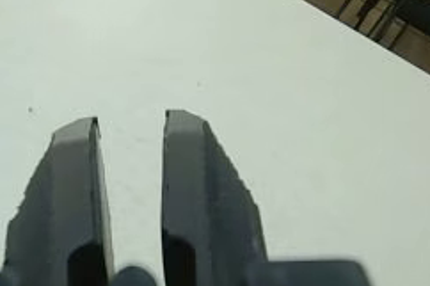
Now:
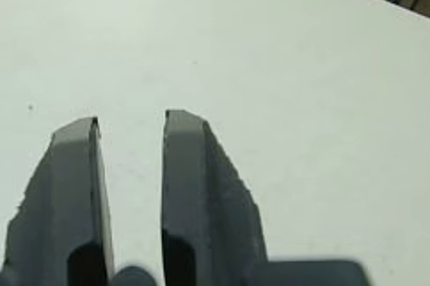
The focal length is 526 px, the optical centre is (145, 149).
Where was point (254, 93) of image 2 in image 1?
[253, 123]
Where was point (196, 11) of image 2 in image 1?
[200, 31]
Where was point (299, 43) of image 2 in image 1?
[298, 78]
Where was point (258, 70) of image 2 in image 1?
[257, 100]
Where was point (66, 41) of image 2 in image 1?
[70, 44]
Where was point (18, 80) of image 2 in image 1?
[19, 80]
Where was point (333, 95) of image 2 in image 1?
[327, 135]
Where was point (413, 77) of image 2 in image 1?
[402, 127]
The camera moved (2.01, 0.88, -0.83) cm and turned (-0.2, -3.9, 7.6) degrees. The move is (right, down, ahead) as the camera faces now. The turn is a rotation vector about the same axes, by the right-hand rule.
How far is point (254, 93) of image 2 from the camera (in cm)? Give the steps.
In image 1: (253, 123)
Lens distortion: small
With the camera's turn undone = (253, 123) rotated by (0.2, 3.9, -7.6) degrees = (286, 104)
Disparity in x = 286 - 254 = 32 px
Pixels from centre = 286 - 145 = 141 px
Depth = (focal length * move right - pixels from centre * move ahead) / disparity = (526 * 2.01 - 141 * (-0.83)) / 32 = (1057.26 - (-117.03)) / 32 = 1174.29 / 32 = 36.7 cm
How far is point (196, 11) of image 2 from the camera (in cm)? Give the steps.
In image 1: (200, 31)
Lens distortion: small
With the camera's turn undone = (200, 31) rotated by (0.2, 3.9, -7.6) degrees = (220, 19)
Disparity in x = 220 - 196 = 24 px
Pixels from centre = 220 - 145 = 75 px
Depth = (focal length * move right - pixels from centre * move ahead) / disparity = (526 * 2.01 - 75 * (-0.83)) / 24 = (1057.26 - (-62.25)) / 24 = 1119.51 / 24 = 46.6 cm
